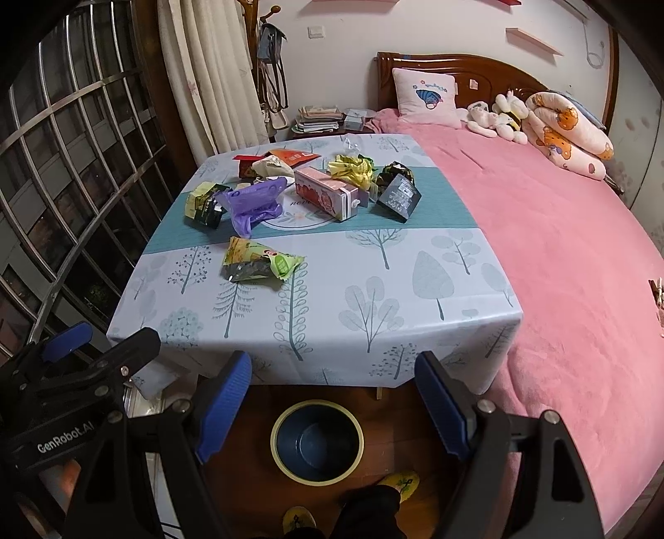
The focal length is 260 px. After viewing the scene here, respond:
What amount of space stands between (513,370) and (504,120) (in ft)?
4.843

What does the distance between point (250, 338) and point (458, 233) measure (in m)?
0.346

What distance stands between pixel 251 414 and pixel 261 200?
0.758m

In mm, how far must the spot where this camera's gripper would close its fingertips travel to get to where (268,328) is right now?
181

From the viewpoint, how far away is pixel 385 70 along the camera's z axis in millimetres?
1036

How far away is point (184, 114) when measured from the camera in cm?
62.1

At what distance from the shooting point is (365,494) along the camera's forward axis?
551 mm

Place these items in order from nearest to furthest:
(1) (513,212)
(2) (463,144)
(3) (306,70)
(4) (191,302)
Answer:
(4) (191,302) < (1) (513,212) < (2) (463,144) < (3) (306,70)

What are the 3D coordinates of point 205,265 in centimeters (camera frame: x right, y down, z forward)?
(-20.3, -3.2, 37.1)

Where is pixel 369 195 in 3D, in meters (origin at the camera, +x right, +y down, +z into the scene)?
(0.067, -0.161, 0.429)

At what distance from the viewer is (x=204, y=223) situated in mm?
406

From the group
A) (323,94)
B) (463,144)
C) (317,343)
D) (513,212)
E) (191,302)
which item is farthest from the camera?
(323,94)

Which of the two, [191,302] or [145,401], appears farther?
[145,401]

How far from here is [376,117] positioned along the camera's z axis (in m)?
1.161

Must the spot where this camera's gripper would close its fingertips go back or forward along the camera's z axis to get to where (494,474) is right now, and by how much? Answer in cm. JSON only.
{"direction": "back", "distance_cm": 8.5}

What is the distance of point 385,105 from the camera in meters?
1.217

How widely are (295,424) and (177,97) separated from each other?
1145 mm

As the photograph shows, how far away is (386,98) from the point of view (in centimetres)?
117.9

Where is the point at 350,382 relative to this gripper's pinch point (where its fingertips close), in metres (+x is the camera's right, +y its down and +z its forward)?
(0.030, 0.124, 0.268)

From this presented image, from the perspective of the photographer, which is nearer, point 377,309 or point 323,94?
point 377,309

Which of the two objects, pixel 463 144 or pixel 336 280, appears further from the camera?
pixel 463 144

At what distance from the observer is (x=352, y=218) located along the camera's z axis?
40.6 centimetres

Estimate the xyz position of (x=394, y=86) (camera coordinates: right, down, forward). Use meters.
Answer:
(0.354, -1.138, 1.095)

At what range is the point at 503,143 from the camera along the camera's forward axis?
3.201 ft

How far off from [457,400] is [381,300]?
0.230m

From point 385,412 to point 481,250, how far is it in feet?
2.166

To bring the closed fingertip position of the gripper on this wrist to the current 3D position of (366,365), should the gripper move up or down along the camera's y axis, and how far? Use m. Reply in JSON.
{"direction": "down", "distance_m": 0.073}
